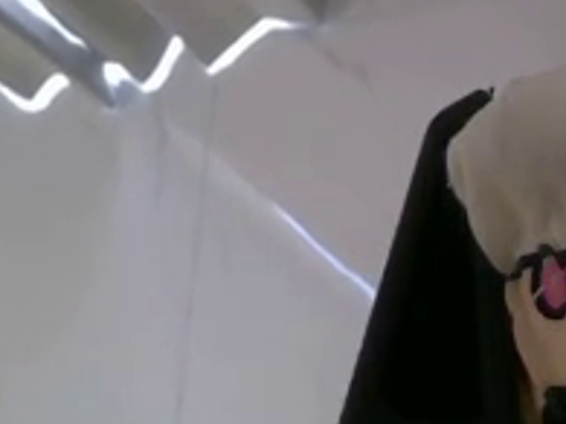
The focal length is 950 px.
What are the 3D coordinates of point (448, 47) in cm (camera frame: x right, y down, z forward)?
(26.4, -26.0, 146.4)

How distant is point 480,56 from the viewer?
56.41 inches

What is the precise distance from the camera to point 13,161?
5.822 feet

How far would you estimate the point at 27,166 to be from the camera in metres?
1.75

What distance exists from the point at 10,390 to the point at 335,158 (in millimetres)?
628

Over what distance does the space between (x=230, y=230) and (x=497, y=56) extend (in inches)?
19.54

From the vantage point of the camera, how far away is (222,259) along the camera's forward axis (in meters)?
1.49

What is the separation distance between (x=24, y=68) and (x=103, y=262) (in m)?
0.40

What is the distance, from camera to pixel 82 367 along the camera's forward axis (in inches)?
60.28

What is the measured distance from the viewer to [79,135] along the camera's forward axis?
1.72m

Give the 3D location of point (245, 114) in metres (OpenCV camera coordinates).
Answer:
(-0.056, -0.162, 1.584)

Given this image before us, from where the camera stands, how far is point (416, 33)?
150.2cm

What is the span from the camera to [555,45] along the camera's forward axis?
1.38 meters

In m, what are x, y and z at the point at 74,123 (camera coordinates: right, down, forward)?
(-0.362, -0.160, 1.744)

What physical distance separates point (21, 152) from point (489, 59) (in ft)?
2.82

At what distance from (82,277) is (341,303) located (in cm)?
46.5

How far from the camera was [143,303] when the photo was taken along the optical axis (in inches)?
60.14

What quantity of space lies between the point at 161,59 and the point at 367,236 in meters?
0.54
